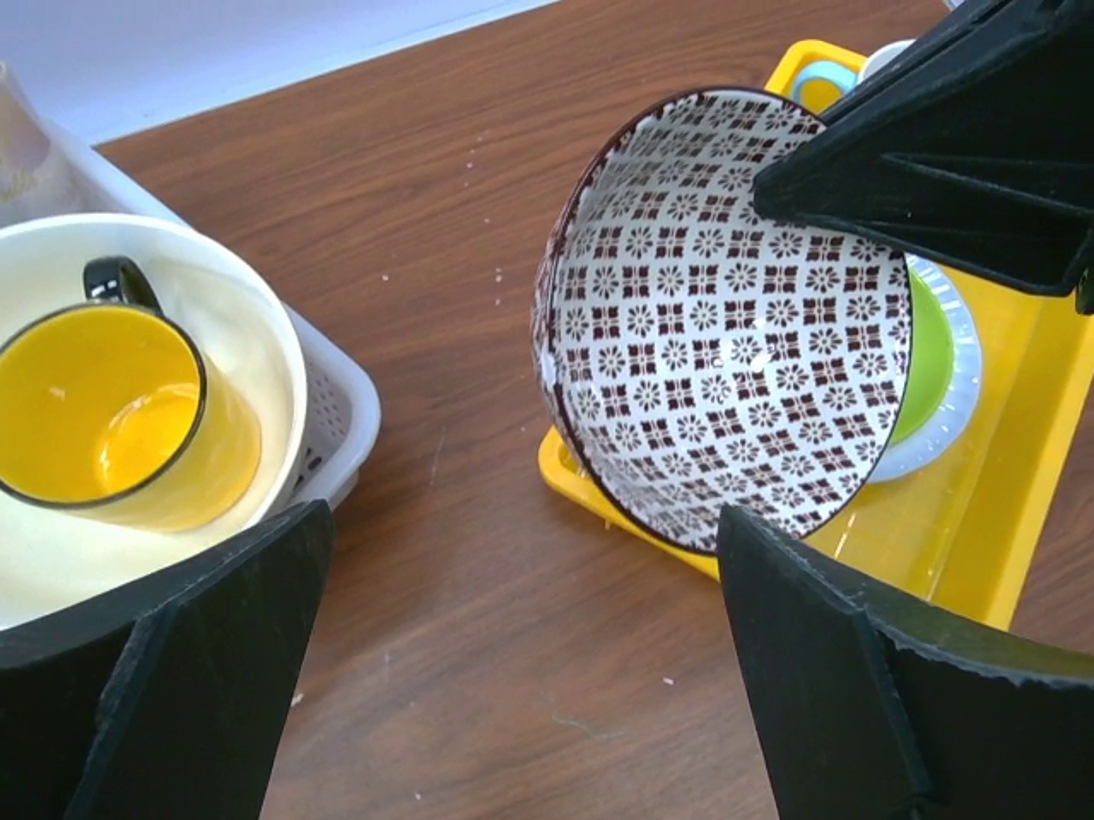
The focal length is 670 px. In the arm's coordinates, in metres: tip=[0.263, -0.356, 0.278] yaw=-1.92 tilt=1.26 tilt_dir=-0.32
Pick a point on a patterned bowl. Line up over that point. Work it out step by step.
Patterned bowl: pixel (720, 349)
Where the gripper would land: (564, 638)
Offset right in the picture ≈ 0.059 m
Offset up in the picture ≈ 0.071 m
Picture right, in the arm's axes = (cos(yaw), sin(yaw)) = (cos(-1.92), sin(-1.92)) = (-0.342, -0.940)
Picture up, in the arm's axes = (-sin(yaw), cos(yaw)) = (0.940, -0.342)
Move = offset right * picture right + offset up * picture up = 0.059 * (-0.342, -0.940) + 0.071 * (0.940, -0.342) = (0.047, -0.080) m
Target = tip + move = (0.263, -0.356) + (0.047, -0.080) = (0.310, -0.436) m
Distance to move = sqrt(0.047^2 + (-0.080)^2) = 0.093 m
Lined up already (within 0.02 m)? 0.093 >= 0.02, so no
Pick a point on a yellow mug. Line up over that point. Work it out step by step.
Yellow mug: pixel (127, 431)
Where the gripper would land: (564, 638)
Offset right in the picture ≈ -0.217 m
Offset up in the picture ≈ 0.089 m
Picture right, in the arm's axes = (cos(yaw), sin(yaw)) = (cos(-1.92), sin(-1.92)) = (-0.342, -0.940)
Picture up, in the arm's axes = (-sin(yaw), cos(yaw)) = (0.940, -0.342)
Move = offset right * picture right + offset up * picture up = -0.217 * (-0.342, -0.940) + 0.089 * (0.940, -0.342) = (0.158, 0.174) m
Target = tip + move = (0.263, -0.356) + (0.158, 0.174) = (0.421, -0.182) m
Distance to move = sqrt(0.158^2 + 0.174^2) = 0.235 m
Lined up already (within 0.02 m)? 0.235 >= 0.02, so no
